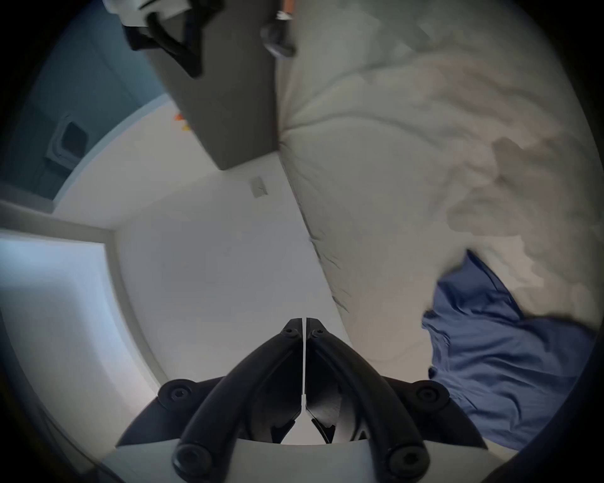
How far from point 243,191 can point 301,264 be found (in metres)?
0.734

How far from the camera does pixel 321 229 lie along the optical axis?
97.5cm

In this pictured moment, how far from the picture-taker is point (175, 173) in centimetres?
103.8

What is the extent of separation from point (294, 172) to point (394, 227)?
764 mm

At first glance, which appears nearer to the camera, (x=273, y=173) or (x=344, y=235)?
(x=344, y=235)

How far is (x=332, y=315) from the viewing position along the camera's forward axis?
1.367 m

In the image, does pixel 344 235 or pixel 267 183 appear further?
pixel 267 183

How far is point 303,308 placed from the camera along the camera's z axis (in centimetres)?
134.1

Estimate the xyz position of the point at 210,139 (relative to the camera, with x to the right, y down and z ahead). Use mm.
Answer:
(-540, -607, 853)

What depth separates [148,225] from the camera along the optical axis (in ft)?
3.963

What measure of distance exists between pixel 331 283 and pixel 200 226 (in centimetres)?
111.6

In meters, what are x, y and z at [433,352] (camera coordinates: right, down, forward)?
(0.366, 0.307, 0.349)

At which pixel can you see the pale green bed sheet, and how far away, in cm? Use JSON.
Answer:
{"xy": [409, 163], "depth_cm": 26.2}

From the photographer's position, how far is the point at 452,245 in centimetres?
23.8

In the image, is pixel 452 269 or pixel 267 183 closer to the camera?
pixel 452 269

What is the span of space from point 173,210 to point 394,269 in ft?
5.270

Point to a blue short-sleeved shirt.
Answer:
(504,365)

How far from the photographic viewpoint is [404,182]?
29.7 centimetres

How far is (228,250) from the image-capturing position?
1.300 metres
